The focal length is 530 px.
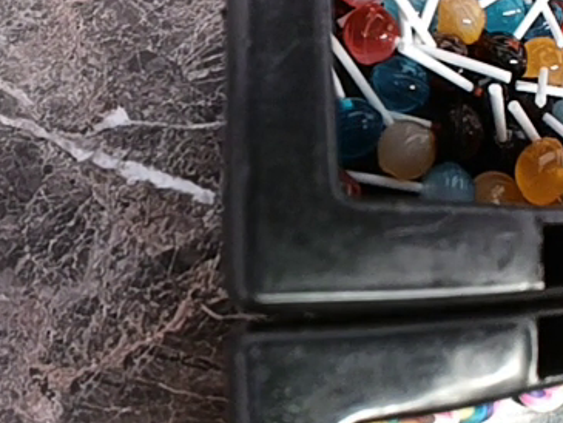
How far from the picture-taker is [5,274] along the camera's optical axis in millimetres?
154

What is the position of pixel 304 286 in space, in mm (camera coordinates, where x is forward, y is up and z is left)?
(49, -7, -2)

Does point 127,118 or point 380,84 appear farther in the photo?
point 127,118

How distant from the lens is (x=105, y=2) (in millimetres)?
169

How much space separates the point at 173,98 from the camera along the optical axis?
0.17 m

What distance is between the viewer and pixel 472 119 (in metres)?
0.13

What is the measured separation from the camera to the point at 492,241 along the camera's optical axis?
5.3 cm

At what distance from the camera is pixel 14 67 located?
162 mm

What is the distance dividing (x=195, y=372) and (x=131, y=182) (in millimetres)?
63

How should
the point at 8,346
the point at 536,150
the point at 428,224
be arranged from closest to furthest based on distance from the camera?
the point at 428,224, the point at 536,150, the point at 8,346

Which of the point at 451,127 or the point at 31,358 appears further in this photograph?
the point at 31,358

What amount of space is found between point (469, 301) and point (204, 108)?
133 millimetres

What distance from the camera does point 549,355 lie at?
0.181 ft

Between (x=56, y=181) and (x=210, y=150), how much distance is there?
0.05 m

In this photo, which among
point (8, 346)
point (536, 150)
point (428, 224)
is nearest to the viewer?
point (428, 224)

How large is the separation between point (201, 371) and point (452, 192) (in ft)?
0.31

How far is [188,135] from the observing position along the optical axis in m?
0.17

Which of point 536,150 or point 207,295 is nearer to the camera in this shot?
point 536,150

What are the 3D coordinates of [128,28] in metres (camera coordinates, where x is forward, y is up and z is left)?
(0.169, 0.063, 0.052)

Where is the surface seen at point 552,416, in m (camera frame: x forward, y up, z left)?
(0.134, -0.059, -0.080)

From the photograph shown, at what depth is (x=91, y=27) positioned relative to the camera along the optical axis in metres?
0.17

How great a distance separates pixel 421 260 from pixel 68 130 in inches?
5.62

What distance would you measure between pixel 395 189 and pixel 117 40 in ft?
0.35
